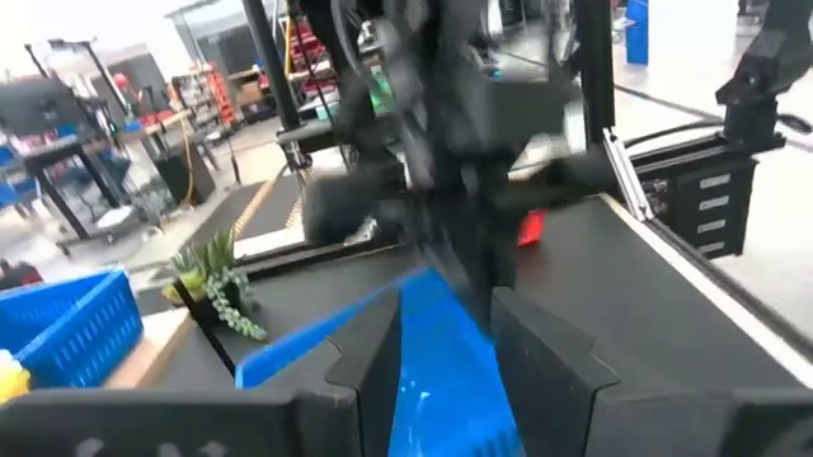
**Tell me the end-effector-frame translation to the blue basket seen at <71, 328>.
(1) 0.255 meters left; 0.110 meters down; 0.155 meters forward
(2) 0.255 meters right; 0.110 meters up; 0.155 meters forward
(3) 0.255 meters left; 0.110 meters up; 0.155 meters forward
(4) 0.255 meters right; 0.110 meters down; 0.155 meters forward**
1

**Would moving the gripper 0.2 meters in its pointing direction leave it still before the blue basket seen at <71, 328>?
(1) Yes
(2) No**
2

